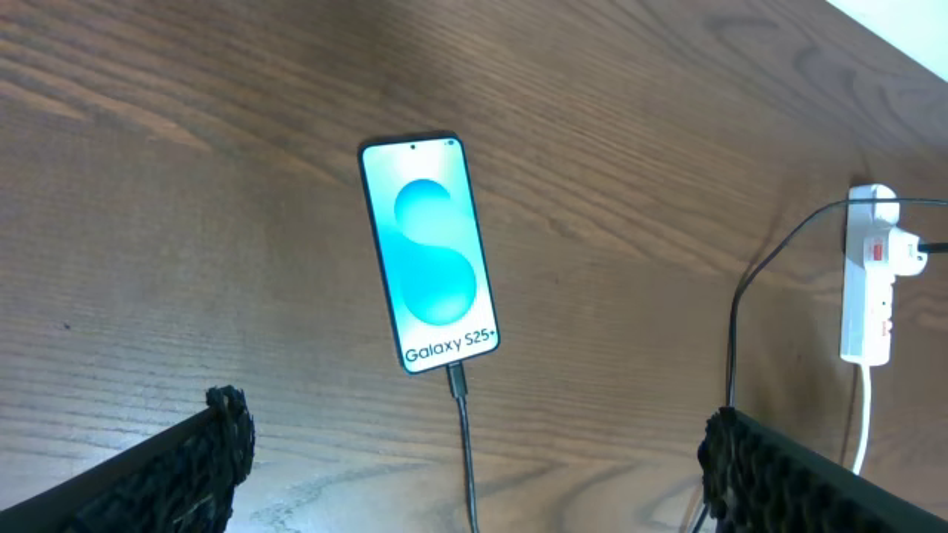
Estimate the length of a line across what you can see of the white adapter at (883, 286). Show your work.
Actual span: about 18.3 cm
Endpoints: (880, 364), (888, 203)
Span in the image = sqrt((888 - 880)^2 + (364 - 203)^2) = 161 px
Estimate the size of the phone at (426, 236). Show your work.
Actual span: about 16.1 cm
Endpoints: (407, 135), (451, 362)
Span in the image = sqrt((451 - 407)^2 + (362 - 135)^2) = 231 px
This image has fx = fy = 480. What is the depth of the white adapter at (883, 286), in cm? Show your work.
Depth = focal length * actual span / span in the image = 480 * 18.3 / 161 = 54.6 cm
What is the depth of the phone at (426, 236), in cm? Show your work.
Depth = focal length * actual span / span in the image = 480 * 16.1 / 231 = 33.5 cm
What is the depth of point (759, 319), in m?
0.487
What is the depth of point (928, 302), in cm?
63.3
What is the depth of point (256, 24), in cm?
29.6
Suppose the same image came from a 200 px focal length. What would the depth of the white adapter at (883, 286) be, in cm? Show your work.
Depth = focal length * actual span / span in the image = 200 * 18.3 / 161 = 22.7 cm
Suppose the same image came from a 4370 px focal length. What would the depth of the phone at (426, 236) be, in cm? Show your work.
Depth = focal length * actual span / span in the image = 4370 * 16.1 / 231 = 304.6 cm
